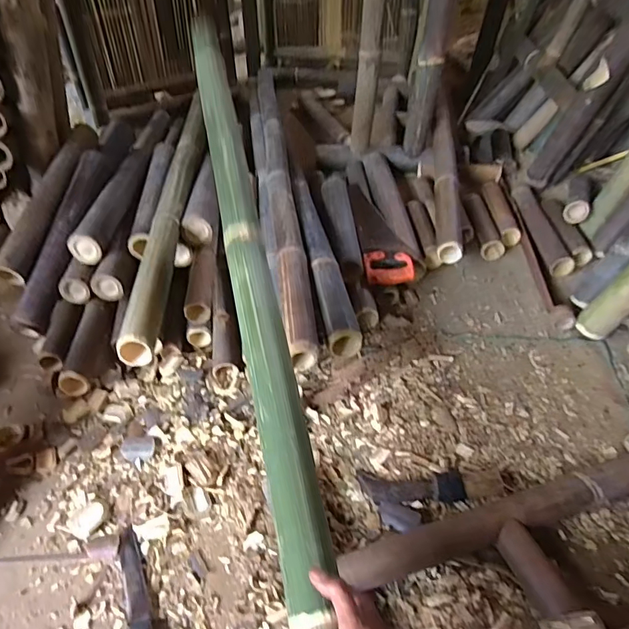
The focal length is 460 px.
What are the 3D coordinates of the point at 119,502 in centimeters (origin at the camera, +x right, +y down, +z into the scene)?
(-34.3, 33.2, 74.1)

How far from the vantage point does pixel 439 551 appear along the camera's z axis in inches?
25.91

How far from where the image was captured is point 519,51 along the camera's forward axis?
67.32 inches

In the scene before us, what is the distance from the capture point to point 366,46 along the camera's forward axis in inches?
55.40

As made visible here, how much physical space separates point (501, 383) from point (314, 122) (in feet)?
4.178

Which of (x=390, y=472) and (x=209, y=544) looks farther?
(x=390, y=472)

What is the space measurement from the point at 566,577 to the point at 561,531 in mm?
71

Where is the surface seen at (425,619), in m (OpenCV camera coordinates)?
(0.161, 0.445, 0.626)

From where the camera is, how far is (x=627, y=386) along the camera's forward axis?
3.151 ft

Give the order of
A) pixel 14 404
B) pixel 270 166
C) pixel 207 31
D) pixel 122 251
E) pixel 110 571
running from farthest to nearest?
1. pixel 270 166
2. pixel 207 31
3. pixel 122 251
4. pixel 14 404
5. pixel 110 571

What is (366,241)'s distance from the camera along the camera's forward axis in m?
1.226

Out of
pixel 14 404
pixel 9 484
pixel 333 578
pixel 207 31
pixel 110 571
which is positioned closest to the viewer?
pixel 333 578

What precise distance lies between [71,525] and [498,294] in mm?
1051

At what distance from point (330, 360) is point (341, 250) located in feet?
0.922

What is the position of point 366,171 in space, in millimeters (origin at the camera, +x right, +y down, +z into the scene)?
(150, -423, 1501)

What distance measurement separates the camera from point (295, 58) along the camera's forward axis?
7.292 ft

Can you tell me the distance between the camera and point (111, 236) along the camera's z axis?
1077 mm

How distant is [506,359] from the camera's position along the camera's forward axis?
100.6 cm

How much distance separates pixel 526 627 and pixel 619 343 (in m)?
0.647

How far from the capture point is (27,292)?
1.035 m

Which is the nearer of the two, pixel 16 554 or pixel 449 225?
pixel 16 554

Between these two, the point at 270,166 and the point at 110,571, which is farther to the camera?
the point at 270,166

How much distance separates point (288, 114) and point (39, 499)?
5.502 feet
